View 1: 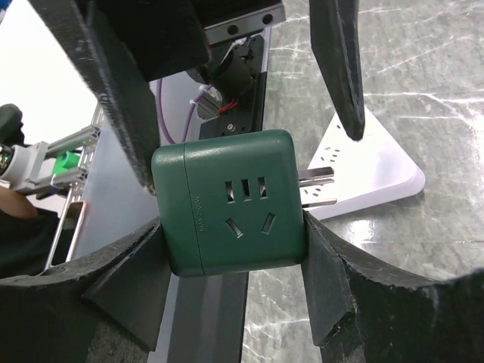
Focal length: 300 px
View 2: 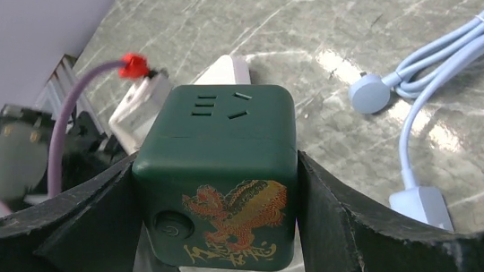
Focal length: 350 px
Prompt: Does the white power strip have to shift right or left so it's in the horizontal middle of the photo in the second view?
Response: right

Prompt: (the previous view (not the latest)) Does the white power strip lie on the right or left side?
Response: right

